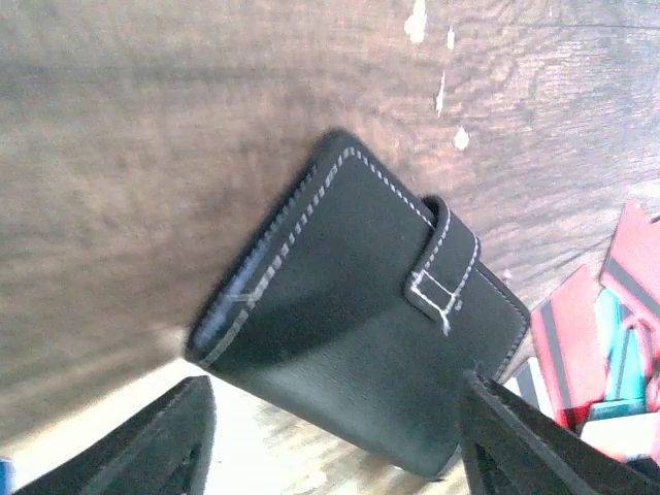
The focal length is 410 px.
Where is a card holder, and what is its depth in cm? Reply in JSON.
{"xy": [349, 317], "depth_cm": 11.1}
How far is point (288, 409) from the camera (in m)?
0.109
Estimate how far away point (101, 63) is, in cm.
9.2
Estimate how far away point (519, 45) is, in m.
0.169
